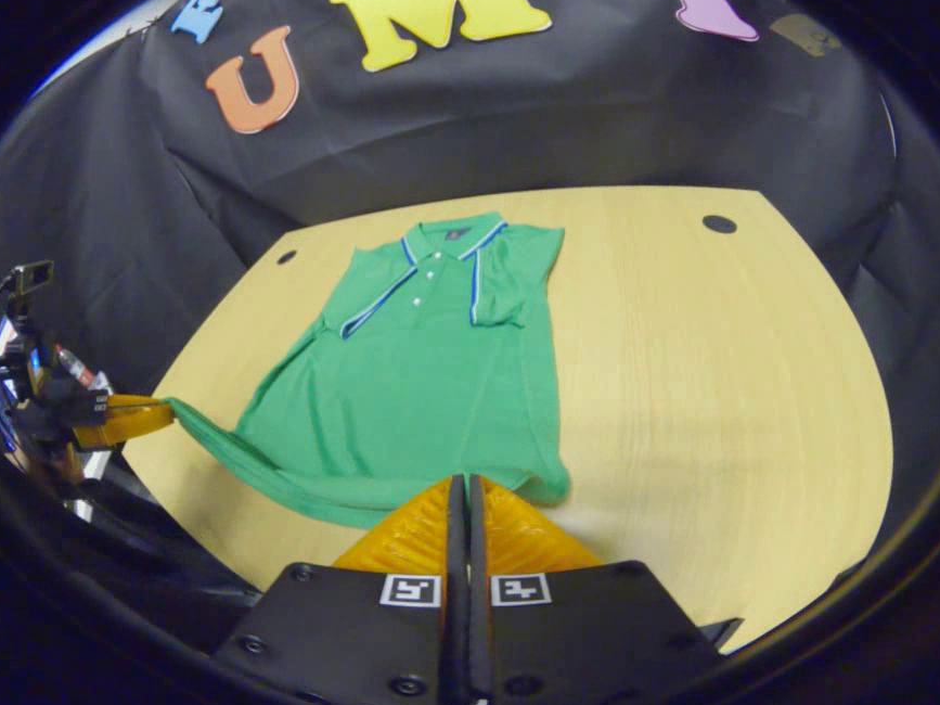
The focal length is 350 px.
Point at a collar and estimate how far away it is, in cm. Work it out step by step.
Position in the image: (453, 238)
Edge pixels: (404, 246), (499, 232)
Size in the image = sqrt((499 - 404)**2 + (246 - 232)**2) = 96 px
Actual size ~ 15.5 cm
Distance from the camera = focal length * actual size / size in the image = 350 * 15.5 / 96 = 56.5 cm
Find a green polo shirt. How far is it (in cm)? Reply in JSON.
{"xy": [404, 398], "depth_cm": 33.8}
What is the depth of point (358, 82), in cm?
47.2
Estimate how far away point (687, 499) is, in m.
0.188
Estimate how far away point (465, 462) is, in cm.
27.1
